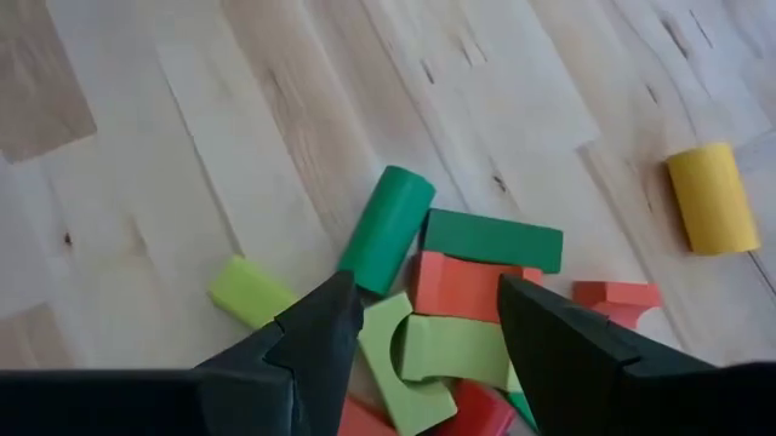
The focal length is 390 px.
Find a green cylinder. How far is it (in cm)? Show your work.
Location: (384, 229)
Endpoints: (360, 219), (411, 243)
Size in pixels = √((411 − 360)² + (243 − 219)²) = 56 px
True size ≈ 2.8 cm
Distance from the camera = focal length × true size ÷ size in pixels = 390 × 2.8 ÷ 56 = 19.5 cm
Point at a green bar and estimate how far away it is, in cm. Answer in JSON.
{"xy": [491, 239], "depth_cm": 20.6}
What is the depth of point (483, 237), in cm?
20.6
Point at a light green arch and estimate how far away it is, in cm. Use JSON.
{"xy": [423, 344], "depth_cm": 18.2}
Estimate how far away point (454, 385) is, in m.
0.194
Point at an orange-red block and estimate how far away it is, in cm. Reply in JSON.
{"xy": [454, 288], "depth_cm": 19.8}
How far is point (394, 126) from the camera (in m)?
0.226
